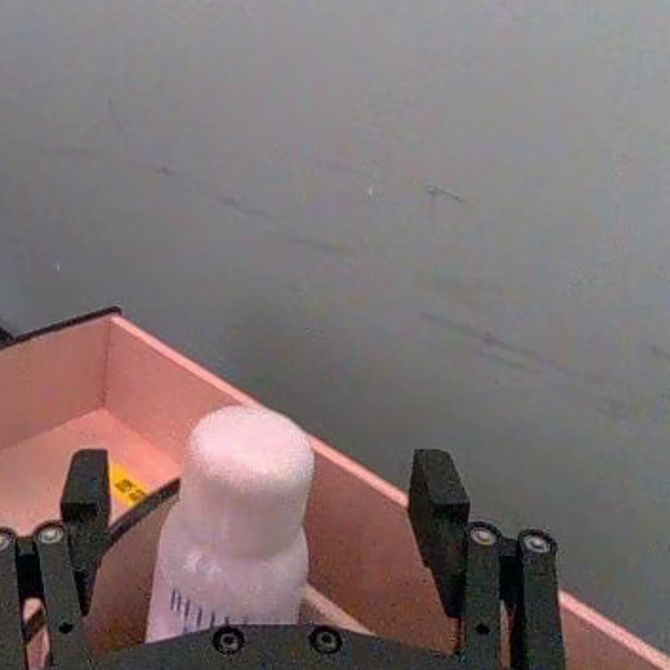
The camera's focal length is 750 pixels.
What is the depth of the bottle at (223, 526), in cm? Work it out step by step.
True span ~ 4.0 cm
Opposite edges: (166, 518), (306, 538)
Apparent span = sqrt((306 - 166)**2 + (538 - 518)**2) = 141 px
Distance from the camera = focal length * true span / apparent span = 750 * 4.0 / 141 = 21.3 cm
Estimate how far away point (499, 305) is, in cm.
33.6
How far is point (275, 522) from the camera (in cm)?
19.5
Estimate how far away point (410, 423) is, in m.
0.38
